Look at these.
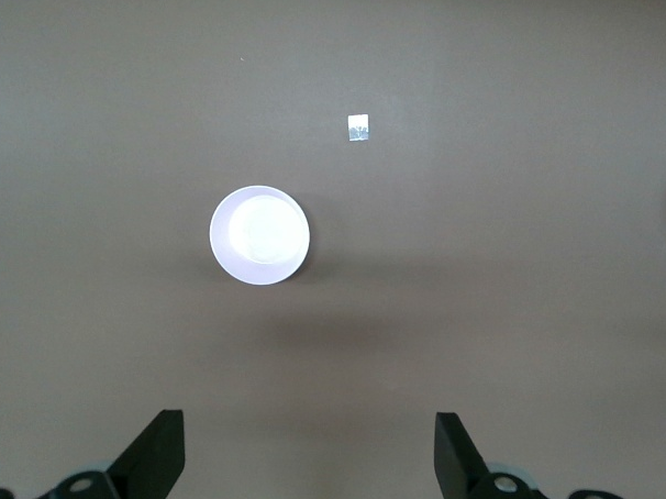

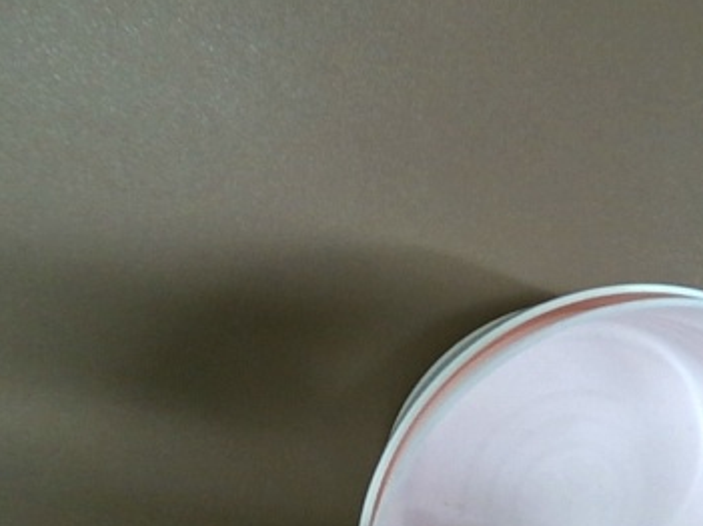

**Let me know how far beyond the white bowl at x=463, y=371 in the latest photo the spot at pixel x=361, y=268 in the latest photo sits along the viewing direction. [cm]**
4.0 centimetres.

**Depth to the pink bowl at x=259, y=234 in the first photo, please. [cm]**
55.0 centimetres.

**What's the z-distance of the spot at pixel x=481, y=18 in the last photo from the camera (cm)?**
18.9 centimetres.

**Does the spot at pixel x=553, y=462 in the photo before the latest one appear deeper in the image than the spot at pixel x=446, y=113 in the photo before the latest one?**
Yes.

